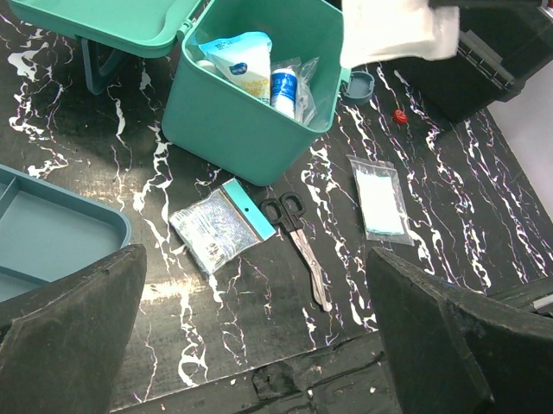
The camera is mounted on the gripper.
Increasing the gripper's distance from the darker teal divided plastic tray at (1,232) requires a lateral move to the right.
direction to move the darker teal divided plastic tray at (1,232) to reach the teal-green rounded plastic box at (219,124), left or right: right
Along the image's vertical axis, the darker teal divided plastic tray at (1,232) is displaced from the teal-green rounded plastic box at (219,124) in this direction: down.
